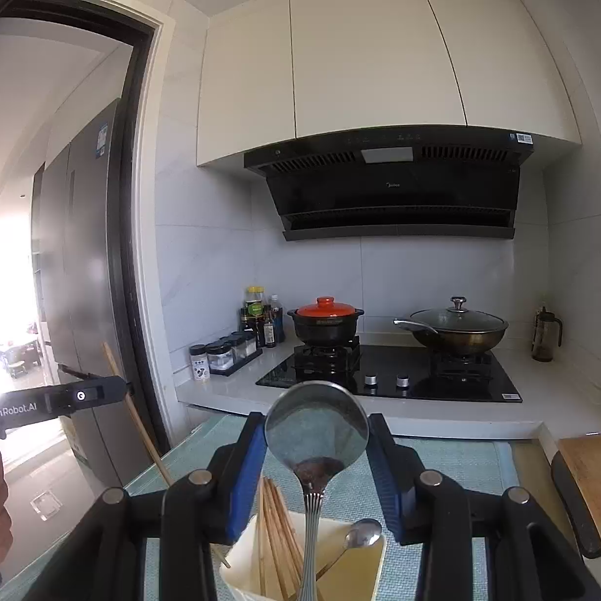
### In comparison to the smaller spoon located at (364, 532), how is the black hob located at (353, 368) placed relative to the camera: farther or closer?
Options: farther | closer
farther

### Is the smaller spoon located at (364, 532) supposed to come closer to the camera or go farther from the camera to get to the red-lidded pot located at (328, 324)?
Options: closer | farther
farther

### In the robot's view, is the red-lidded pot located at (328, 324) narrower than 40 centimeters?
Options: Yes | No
Yes

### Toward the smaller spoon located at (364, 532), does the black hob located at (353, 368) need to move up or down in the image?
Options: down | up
down

